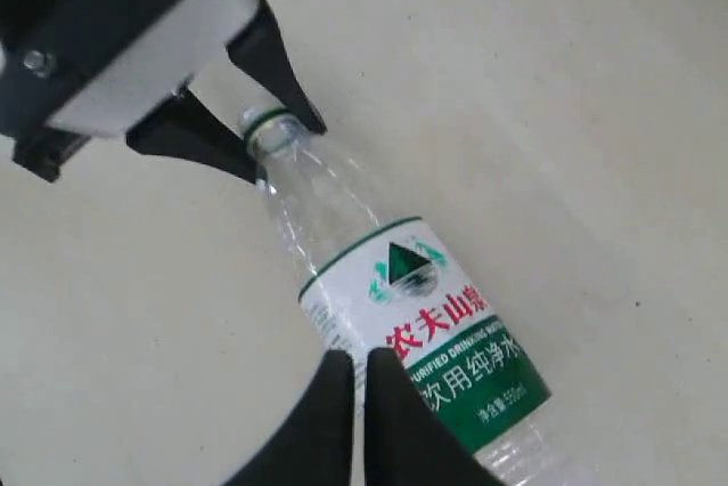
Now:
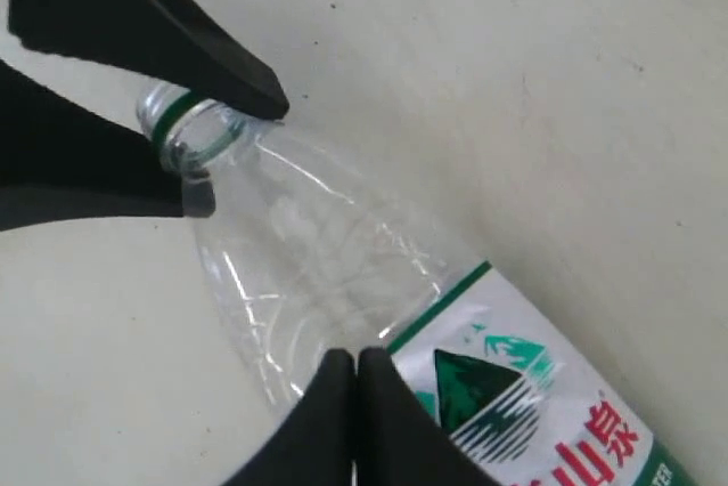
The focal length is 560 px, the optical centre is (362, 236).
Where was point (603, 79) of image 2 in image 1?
[507, 126]
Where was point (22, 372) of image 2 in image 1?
[85, 300]
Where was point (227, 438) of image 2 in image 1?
[250, 342]
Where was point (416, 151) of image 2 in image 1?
[403, 157]
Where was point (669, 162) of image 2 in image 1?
[538, 171]
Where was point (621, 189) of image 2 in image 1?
[514, 184]
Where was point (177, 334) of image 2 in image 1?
[224, 269]
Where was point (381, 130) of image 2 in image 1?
[384, 144]
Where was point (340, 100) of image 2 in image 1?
[361, 126]
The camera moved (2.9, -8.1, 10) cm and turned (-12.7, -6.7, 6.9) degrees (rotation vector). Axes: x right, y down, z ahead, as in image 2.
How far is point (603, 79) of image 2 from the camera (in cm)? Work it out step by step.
Same point in image 1: (507, 126)
Lens distortion: small
With the camera's turn undone = (507, 126) rotated by (12.7, 6.7, -6.9) degrees = (570, -42)
Parallax in y = -42 - 79 = -121 px
Pixels from centre = -42 - 236 = -278 px
Depth = (focal length * move down - pixels from centre * move ahead) / parallax = (560 * (-8.1) - (-278) * 10) / (-121) = (-4536 - (-2780)) / (-121) = -1756 / (-121) = 14.5 cm
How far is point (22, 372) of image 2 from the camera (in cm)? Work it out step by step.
Same point in image 1: (85, 300)
Lens distortion: small
With the camera's turn undone = (85, 300) rotated by (12.7, 6.7, -6.9) degrees = (166, 203)
Parallax in y = 203 - 372 = -169 px
Pixels from centre = 203 - 236 = -33 px
Depth = (focal length * move down - pixels from centre * move ahead) / parallax = (560 * (-8.1) - (-33) * 10) / (-169) = (-4536 - (-330)) / (-169) = -4206 / (-169) = 24.9 cm
